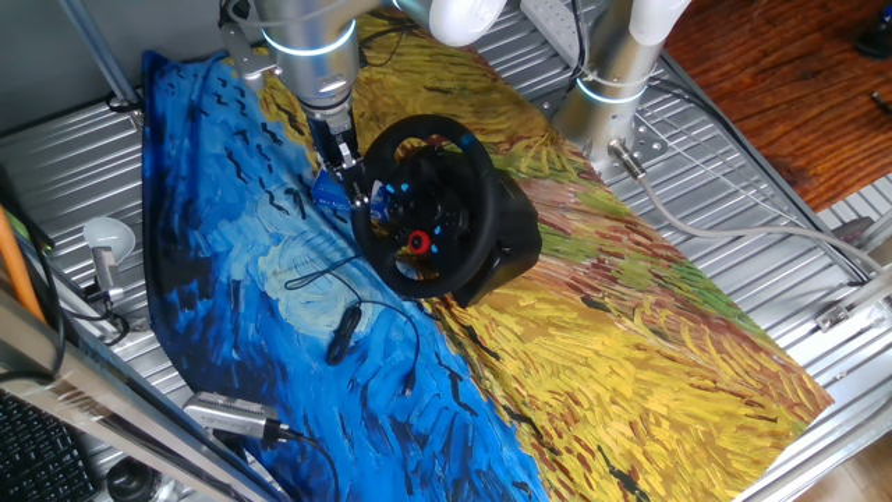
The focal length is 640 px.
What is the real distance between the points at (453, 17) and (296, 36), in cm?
16.5
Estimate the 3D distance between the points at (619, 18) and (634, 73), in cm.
10.6
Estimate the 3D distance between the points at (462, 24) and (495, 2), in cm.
4.4
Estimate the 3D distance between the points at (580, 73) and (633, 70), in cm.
9.7
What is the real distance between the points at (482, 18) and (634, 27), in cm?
38.4
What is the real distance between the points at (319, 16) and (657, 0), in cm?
48.6
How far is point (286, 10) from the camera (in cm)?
62.1
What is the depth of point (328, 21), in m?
0.646
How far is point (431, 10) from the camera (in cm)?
61.4
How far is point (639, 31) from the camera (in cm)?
93.2
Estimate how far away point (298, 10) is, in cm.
62.1
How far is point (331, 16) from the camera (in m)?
0.643
